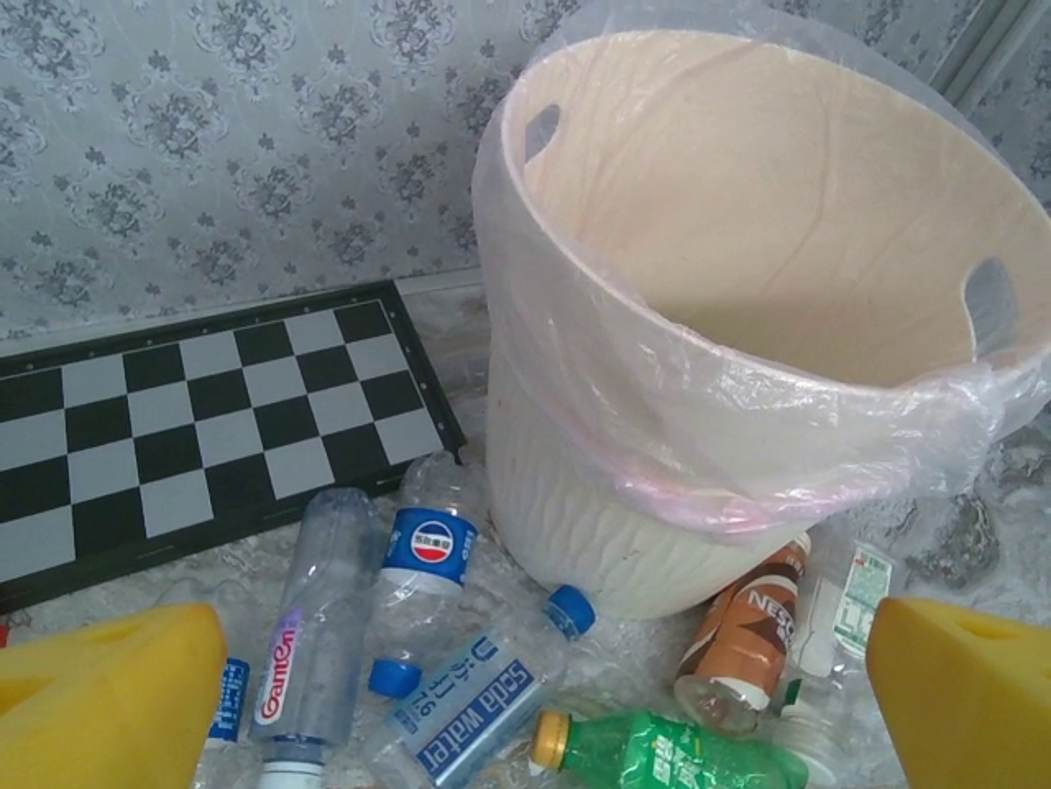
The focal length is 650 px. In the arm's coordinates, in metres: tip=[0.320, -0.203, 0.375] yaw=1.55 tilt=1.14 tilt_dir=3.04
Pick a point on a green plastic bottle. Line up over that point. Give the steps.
Green plastic bottle: pixel (629, 748)
Spot straight below the gripper: below the image
Offset right in the image ≈ 0.102 m
Offset up in the image ≈ 0.045 m
Image right, in the arm's axes = (cos(yaw), sin(yaw)) = (cos(1.55), sin(1.55)) = (0.021, 1.000)
Image up, in the arm's axes = (-sin(yaw), cos(yaw)) = (-1.000, 0.021)
Move = offset right · image right + offset up · image up = 0.102 · (0.021, 1.000) + 0.045 · (-1.000, 0.021) = (-0.043, 0.103) m
Goal = tip + move = (0.320, -0.203) + (-0.043, 0.103) = (0.277, -0.100) m
Distance to move = √((-0.043)² + 0.103²) = 0.112 m
Lined up already (within 0.02 m)? 0.112 ≥ 0.02, so no
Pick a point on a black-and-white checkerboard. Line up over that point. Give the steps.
Black-and-white checkerboard: pixel (161, 444)
Spot straight below the gripper: below the image
Offset right in the image ≈ -0.215 m
Offset up in the image ≈ 0.225 m
Image right, in the arm's axes = (cos(yaw), sin(yaw)) = (cos(1.55), sin(1.55)) = (0.021, 1.000)
Image up, in the arm's axes = (-sin(yaw), cos(yaw)) = (-1.000, 0.021)
Move = offset right · image right + offset up · image up = -0.215 · (0.021, 1.000) + 0.225 · (-1.000, 0.021) = (-0.230, -0.210) m
Goal = tip + move = (0.320, -0.203) + (-0.230, -0.210) = (0.090, -0.413) m
Distance to move = √((-0.230)² + (-0.210)²) = 0.311 m
Lined up already (within 0.02 m)? 0.311 ≥ 0.02, so no
